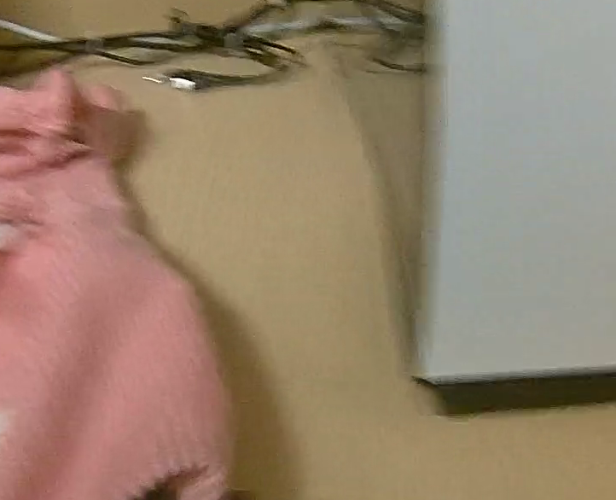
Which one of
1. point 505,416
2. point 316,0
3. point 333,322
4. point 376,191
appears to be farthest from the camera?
point 316,0

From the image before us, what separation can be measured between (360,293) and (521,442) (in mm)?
90

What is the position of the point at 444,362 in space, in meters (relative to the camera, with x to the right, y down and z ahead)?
(0.039, 0.031, 0.183)

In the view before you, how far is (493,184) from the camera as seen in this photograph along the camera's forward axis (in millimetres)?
152

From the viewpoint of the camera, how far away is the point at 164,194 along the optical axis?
0.333 m

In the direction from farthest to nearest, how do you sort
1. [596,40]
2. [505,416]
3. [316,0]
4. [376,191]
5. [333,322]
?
[316,0]
[376,191]
[333,322]
[505,416]
[596,40]

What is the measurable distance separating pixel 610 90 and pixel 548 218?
0.037 metres

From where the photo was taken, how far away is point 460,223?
158 mm

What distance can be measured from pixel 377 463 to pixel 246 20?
39.3cm

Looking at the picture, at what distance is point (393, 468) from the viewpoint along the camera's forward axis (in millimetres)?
193

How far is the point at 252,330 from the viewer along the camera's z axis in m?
0.245

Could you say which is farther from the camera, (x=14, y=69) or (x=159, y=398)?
(x=14, y=69)

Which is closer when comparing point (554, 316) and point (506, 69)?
point (506, 69)

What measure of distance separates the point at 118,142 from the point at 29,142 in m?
0.073

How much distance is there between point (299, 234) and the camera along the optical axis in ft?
0.971

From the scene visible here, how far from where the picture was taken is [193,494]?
139 millimetres

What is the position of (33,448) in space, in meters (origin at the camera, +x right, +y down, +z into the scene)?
(-0.068, 0.049, 0.150)

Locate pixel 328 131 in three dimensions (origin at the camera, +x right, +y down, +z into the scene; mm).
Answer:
(13, -68, 377)

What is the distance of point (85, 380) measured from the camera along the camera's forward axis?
0.170 meters

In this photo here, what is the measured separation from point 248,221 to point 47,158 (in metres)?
0.102

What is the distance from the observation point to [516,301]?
172 millimetres

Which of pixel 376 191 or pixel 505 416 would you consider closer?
pixel 505 416

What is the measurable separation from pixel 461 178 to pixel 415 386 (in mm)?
92
